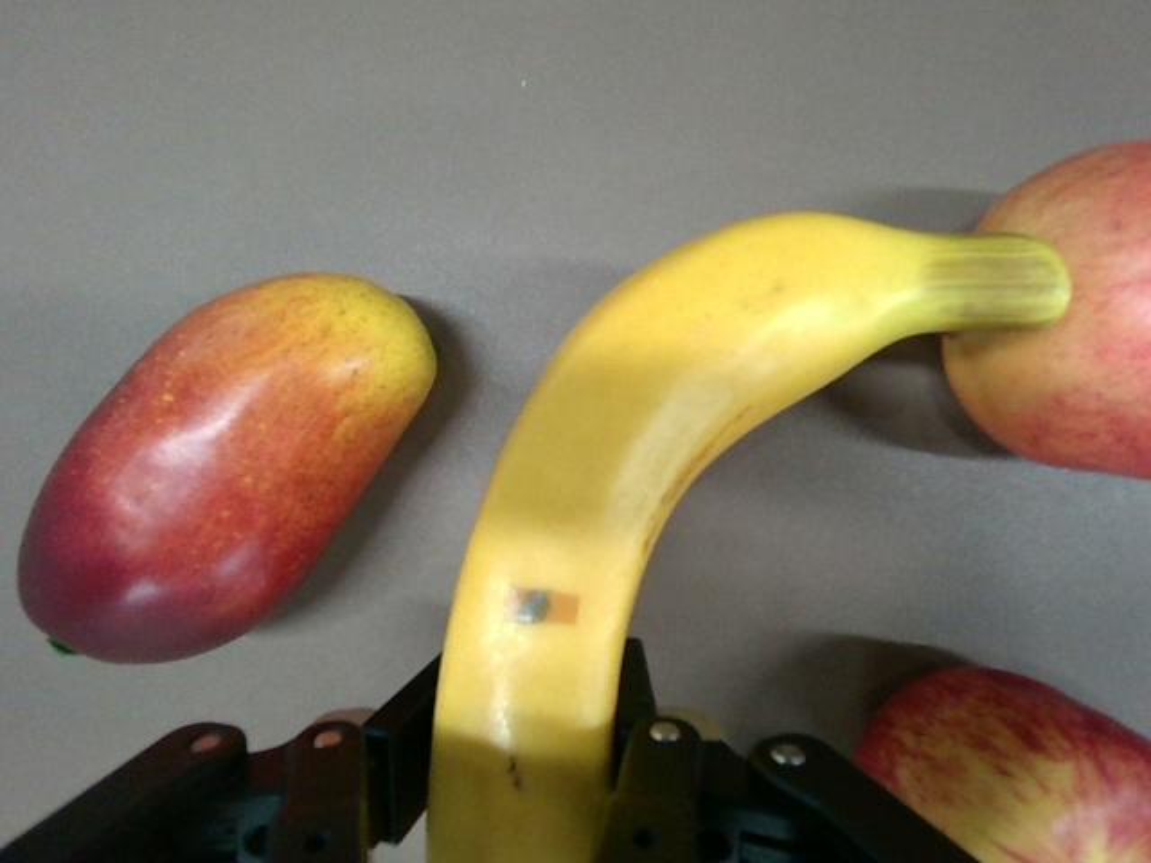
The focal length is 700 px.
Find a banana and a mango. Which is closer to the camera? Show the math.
Banana: at (612, 488), depth ≈ 11.8 cm
Mango: at (216, 468), depth ≈ 15.6 cm
Compare the depths: 11.8 < 15.6
Answer: banana
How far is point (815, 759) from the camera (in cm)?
10.8
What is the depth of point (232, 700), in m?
0.21
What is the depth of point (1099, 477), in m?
0.20
